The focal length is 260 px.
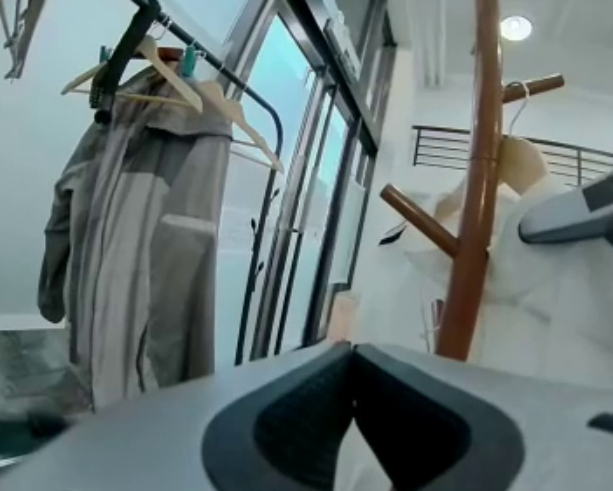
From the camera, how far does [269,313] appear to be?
1.830 m

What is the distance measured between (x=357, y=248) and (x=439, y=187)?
203.3cm

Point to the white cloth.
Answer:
(564, 317)

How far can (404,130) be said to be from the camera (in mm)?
3588

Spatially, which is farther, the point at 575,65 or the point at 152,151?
the point at 575,65

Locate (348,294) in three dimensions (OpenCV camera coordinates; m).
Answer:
(0.415, 0.500, 2.640)

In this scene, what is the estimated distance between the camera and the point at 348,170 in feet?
8.220

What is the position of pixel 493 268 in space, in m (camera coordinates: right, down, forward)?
(0.161, 0.023, 0.195)

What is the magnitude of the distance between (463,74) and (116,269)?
5.809 metres

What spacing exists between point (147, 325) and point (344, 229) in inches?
99.92

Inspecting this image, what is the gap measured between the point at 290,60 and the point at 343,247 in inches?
80.52

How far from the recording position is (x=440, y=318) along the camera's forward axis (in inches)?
8.77

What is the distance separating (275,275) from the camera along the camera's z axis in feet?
5.828

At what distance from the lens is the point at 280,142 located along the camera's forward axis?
0.935m

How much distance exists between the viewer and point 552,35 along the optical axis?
2.446 m

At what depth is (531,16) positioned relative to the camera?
234.7 centimetres

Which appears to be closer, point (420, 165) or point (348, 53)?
point (348, 53)

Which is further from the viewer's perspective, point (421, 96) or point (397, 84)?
point (421, 96)
